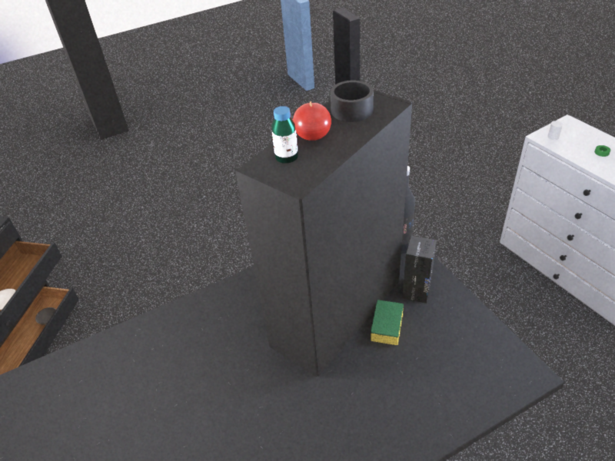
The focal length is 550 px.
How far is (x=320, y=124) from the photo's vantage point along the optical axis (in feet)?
3.577

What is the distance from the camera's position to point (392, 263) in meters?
1.517

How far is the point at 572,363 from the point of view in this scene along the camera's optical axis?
238.7cm

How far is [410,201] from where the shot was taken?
1573mm

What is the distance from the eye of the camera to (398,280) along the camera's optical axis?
1616mm

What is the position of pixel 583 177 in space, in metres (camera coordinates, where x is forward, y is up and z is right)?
(2.301, 0.219, 1.148)

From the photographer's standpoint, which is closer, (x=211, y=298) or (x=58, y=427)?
(x=58, y=427)

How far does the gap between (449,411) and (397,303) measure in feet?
1.032

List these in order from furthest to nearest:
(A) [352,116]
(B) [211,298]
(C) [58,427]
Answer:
(B) [211,298] > (C) [58,427] > (A) [352,116]

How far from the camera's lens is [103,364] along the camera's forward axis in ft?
4.844

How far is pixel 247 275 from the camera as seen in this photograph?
5.502ft

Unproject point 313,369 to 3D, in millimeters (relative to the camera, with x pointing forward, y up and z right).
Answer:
(1390, -349, 15)

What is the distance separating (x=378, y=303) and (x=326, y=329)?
0.241 m

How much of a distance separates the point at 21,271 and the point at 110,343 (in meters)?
1.274

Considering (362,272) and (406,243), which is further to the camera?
(406,243)

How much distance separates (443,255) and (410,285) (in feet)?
4.720

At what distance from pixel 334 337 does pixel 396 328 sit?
0.179m

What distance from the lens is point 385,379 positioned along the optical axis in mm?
1390

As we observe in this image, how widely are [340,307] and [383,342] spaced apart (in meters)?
0.203

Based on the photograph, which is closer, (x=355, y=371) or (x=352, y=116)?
(x=352, y=116)

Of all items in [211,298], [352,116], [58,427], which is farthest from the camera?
[211,298]

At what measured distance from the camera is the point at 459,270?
281.4 cm

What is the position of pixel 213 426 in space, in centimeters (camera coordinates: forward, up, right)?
(132.7, -47.2, -22.6)
